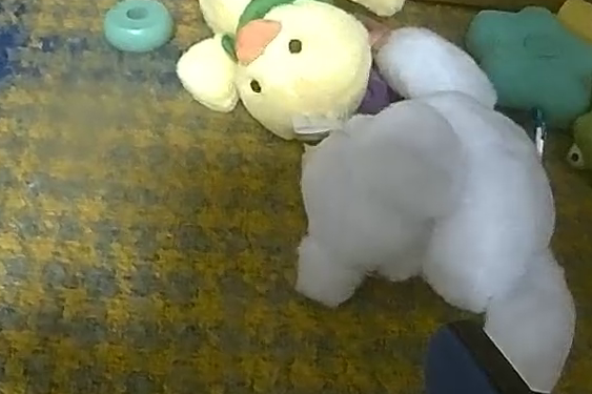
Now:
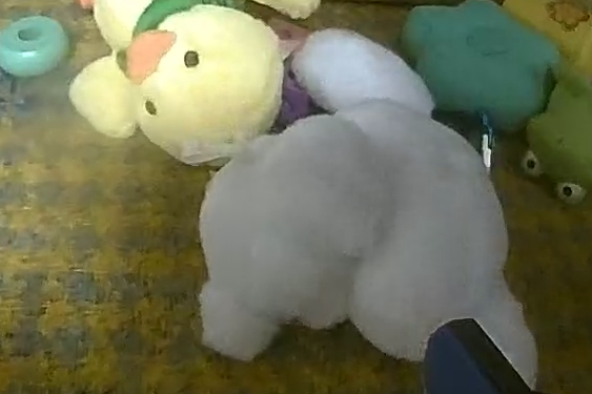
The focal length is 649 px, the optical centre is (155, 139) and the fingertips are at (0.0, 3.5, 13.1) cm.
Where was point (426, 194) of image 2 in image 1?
[491, 175]
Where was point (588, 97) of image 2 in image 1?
out of view
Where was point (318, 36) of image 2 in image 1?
[400, 32]
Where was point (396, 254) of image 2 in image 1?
[464, 223]
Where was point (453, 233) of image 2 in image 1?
[511, 210]
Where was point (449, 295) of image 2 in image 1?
[506, 260]
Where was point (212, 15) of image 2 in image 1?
[313, 9]
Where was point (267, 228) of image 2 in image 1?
[360, 195]
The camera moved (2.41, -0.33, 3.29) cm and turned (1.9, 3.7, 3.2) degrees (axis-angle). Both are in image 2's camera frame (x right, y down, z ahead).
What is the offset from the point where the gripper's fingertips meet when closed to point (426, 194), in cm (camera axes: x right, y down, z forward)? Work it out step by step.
Match in image 1: (491, 175)
Lens distortion: too large to triangulate
Depth by eye ≈ 15.9 cm
Right of the camera ≈ 7.1 cm
Down from the camera ≈ 1.5 cm
Offset = (right, down, depth) - fingertips = (7.1, 1.5, 15.9) - (0.0, 3.5, 13.1) = (7.1, -2.0, 2.8) cm
Would the fingertips close on that exact spot? no
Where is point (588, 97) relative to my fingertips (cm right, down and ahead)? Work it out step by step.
Match in image 1: out of view, so can't triangulate
Depth by eye ≈ 21.5 cm
Right of the camera ≈ 17.1 cm
Down from the camera ≈ -1.7 cm
Offset = (right, down, depth) - fingertips = (17.1, -1.7, 21.5) - (0.0, 3.5, 13.1) = (17.1, -5.2, 8.4) cm
Would the fingertips close on that exact spot? no
